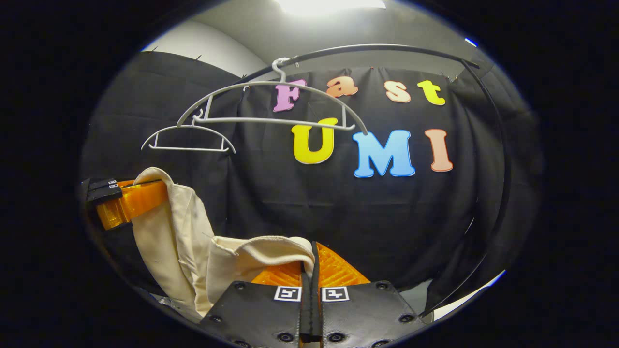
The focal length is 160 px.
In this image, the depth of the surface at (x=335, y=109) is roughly 92.8 centimetres.
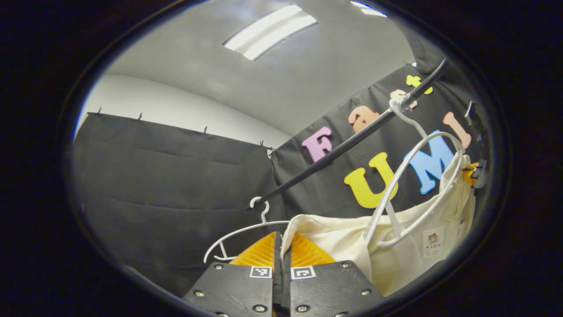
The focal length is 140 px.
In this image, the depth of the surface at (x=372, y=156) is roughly 76.9 centimetres.
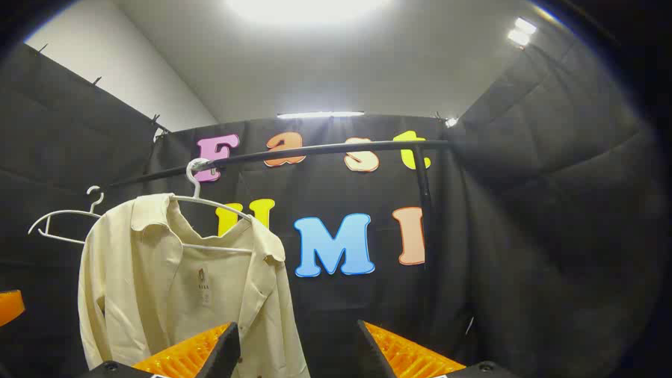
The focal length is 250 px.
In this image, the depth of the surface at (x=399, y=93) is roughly 272.4 centimetres.
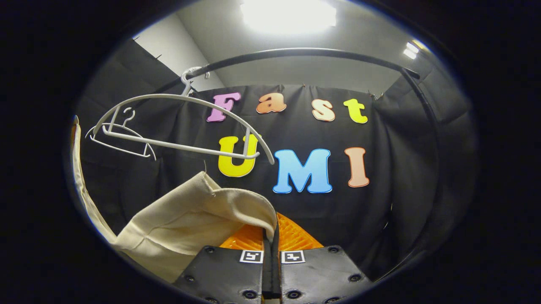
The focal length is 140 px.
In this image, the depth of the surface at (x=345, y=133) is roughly 84.5 centimetres.
